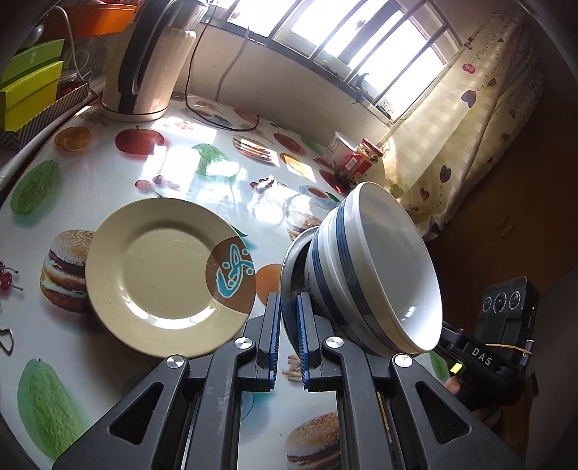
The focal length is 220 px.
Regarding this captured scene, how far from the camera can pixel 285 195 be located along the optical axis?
0.375 metres

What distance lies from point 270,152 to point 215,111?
0.183 meters

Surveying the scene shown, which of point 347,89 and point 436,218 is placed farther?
point 436,218

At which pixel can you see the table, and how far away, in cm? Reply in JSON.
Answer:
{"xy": [108, 174], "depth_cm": 19.8}

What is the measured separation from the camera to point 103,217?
0.559 ft

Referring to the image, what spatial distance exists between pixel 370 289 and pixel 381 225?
0.085 metres

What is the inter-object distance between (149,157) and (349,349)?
0.322 m

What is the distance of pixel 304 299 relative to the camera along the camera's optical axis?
10.8 cm

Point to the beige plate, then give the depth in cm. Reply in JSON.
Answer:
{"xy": [163, 278], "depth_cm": 16.0}

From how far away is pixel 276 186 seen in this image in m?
0.378

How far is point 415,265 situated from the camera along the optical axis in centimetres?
15.7

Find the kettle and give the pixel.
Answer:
(152, 69)

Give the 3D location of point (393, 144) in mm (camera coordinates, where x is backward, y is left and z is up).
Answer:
(-635, -359, 332)

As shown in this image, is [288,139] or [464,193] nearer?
[288,139]

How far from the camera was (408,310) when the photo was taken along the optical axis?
0.140 metres

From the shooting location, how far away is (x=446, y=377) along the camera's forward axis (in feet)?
1.035

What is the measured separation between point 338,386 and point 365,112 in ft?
2.646

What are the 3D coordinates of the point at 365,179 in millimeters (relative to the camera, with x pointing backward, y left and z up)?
(-712, -270, 219)

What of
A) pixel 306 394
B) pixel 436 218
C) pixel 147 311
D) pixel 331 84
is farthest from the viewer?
pixel 436 218

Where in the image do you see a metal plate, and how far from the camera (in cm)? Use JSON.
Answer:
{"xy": [291, 260], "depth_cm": 12.7}

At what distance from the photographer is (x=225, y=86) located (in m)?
0.495
